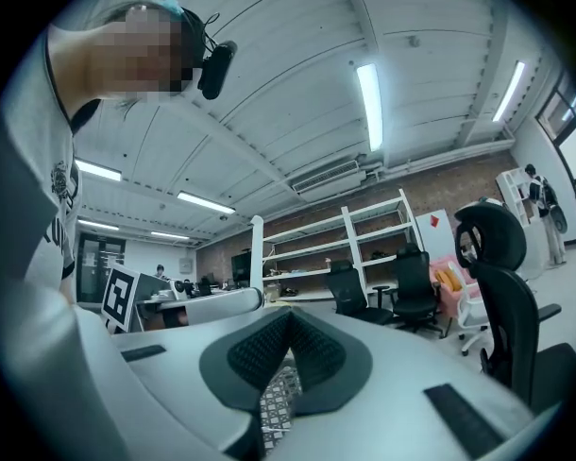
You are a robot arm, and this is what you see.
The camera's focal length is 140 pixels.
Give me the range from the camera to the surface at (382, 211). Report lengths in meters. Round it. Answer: 2.01 meters.
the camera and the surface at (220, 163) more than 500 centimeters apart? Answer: No.
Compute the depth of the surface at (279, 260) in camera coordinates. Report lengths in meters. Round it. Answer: 3.15 meters.
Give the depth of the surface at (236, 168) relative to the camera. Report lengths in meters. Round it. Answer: 2.24 meters.
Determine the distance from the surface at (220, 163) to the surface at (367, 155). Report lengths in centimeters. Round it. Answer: 236 centimeters.
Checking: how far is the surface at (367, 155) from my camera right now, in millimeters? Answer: 1958 millimeters.
